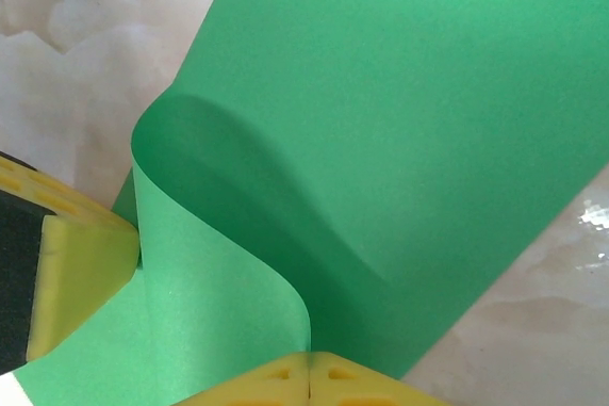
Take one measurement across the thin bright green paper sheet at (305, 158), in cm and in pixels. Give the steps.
Actual size: about 9.5 cm
Endpoints: (190, 49), (465, 310)
Apparent size = sqrt((465 - 190)^2 + (310 - 49)^2) = 379 px
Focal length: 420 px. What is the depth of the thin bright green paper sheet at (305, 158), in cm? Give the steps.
Depth = focal length * actual size / apparent size = 420 * 9.5 / 379 = 10.5 cm
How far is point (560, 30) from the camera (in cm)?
8.1
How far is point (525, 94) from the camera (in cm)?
8.4
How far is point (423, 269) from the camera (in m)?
0.096
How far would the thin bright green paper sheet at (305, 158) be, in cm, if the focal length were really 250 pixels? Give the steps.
Depth = focal length * actual size / apparent size = 250 * 9.5 / 379 = 6.3 cm
